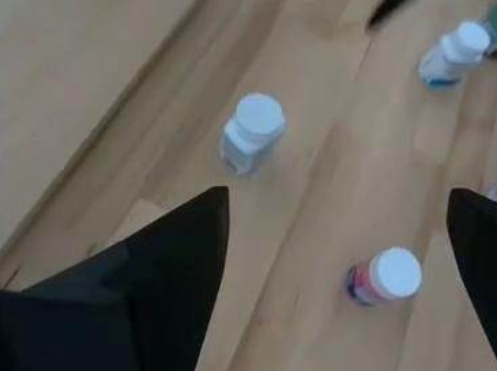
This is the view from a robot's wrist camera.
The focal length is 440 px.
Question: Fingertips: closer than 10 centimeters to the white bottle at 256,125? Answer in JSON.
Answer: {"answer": false}

